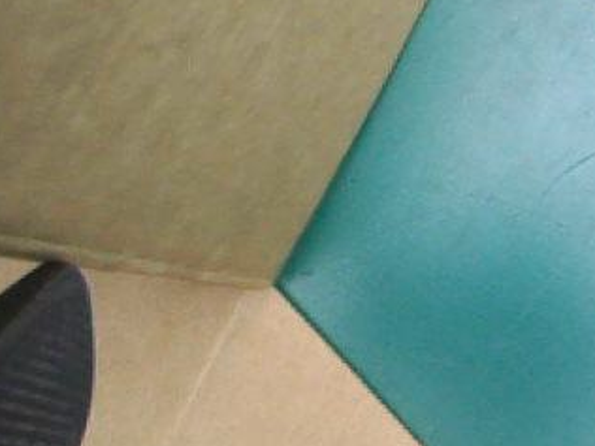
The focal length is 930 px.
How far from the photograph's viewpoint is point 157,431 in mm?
248

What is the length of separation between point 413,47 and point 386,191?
0.124 feet

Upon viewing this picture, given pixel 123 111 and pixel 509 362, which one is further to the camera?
pixel 509 362

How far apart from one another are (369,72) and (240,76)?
2.95 inches

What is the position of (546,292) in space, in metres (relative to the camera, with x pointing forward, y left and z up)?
(0.231, -0.061, -0.017)

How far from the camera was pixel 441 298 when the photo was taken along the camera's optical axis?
23.6cm

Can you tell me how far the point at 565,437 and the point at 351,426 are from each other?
5.2 cm

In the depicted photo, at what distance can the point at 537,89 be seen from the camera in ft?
0.759

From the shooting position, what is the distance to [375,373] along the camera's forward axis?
0.783ft

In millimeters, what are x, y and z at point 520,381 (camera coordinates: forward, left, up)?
(232, -54, -38)

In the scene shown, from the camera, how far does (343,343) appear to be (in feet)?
0.788

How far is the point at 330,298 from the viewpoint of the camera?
24.1 centimetres

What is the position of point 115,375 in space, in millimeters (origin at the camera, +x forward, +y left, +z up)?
(250, 46, -38)

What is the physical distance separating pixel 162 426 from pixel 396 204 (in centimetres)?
8.1

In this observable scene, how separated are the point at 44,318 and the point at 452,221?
0.144m

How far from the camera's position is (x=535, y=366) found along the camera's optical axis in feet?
0.760

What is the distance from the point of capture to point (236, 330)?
24.5 centimetres

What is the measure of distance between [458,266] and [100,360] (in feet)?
0.312

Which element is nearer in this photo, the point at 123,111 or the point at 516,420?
the point at 123,111

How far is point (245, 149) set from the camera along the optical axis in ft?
0.557
